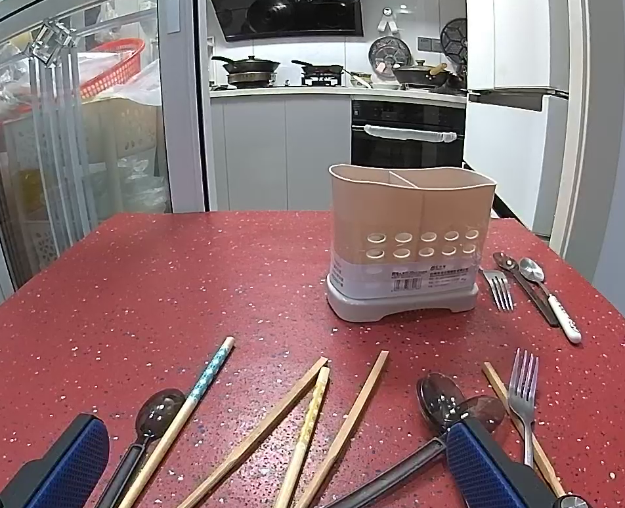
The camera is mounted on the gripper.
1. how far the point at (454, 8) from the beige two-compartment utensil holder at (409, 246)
Between the point at (454, 8) and the beige two-compartment utensil holder at (409, 246), the distance is 238.2 cm.
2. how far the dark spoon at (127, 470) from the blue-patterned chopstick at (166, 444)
Between the dark spoon at (127, 470) and the blue-patterned chopstick at (166, 444), the distance is 3.2 cm.
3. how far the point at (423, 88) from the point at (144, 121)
Between the point at (423, 88) and the point at (144, 121), the distance is 157.8 cm.
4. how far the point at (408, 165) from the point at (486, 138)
Between the point at (408, 165) and the point at (486, 138), the distance is 89.4 cm.
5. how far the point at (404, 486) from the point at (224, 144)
Between the point at (404, 486) and the point at (224, 144), the distance is 213.4 cm.
